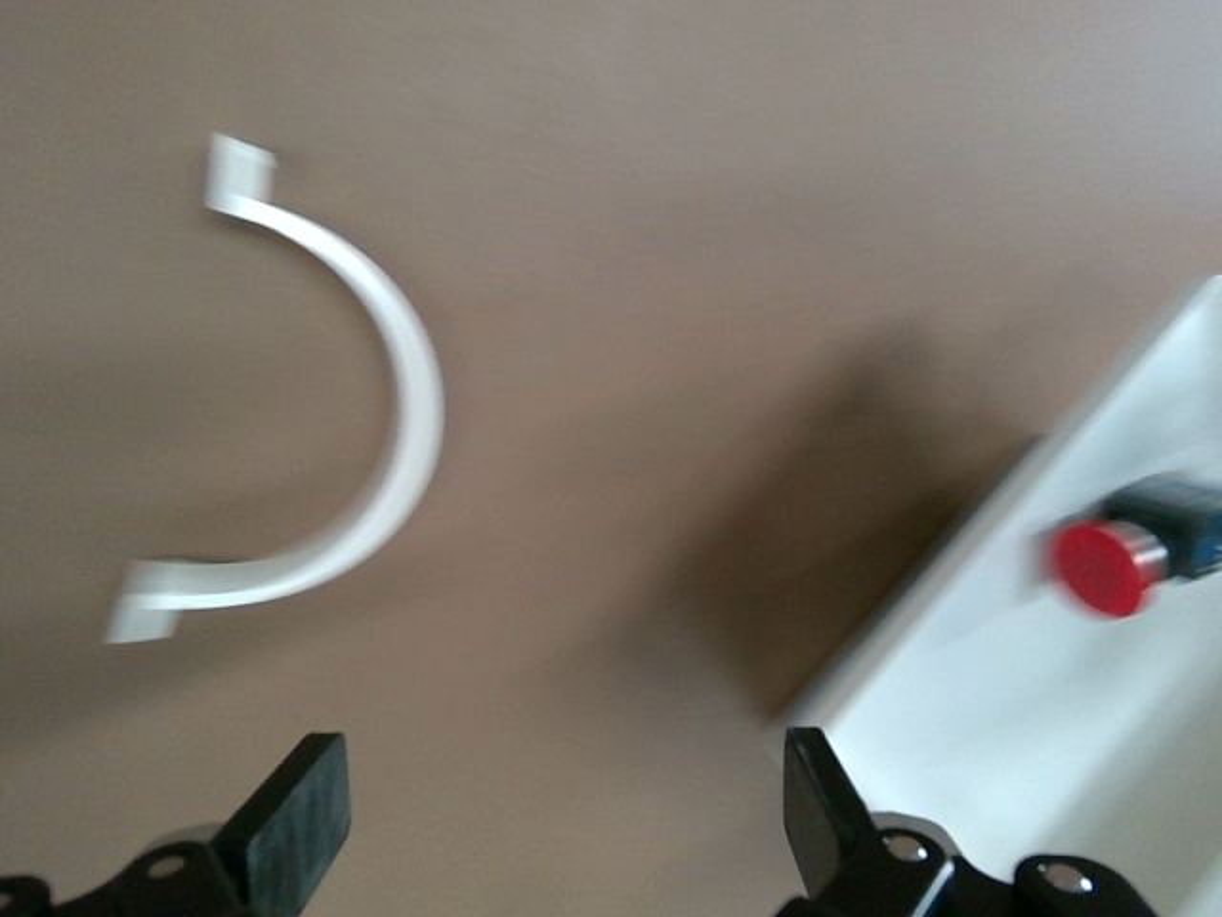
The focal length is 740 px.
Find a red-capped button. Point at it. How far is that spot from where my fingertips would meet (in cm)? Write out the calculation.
Where the fingertips would meet: at (570, 746), depth ≈ 16.4 cm
Red-capped button: at (1110, 562), depth ≈ 30.3 cm
Ahead = object depth − fingertip depth = 30.3 − 16.4 = 13.9 cm
Right of the fingertips ≈ 21.4 cm
Down from the fingertips ≈ -2.3 cm
Distance = √(ahead² + right² + down²) = √(13.9² + 21.4² + (-2.3)²) = 25.6 cm
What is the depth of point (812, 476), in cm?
42.9
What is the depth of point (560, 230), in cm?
33.0
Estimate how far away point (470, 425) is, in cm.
34.0
